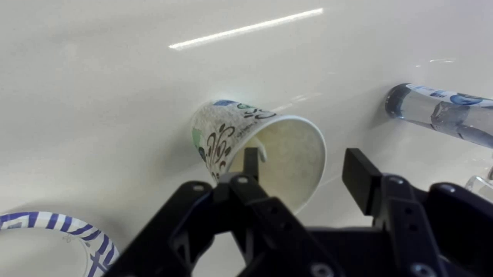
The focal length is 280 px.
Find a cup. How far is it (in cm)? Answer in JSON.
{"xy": [233, 126], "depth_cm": 20.3}
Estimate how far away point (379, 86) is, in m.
0.391
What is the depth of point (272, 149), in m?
0.257
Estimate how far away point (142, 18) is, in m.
0.226
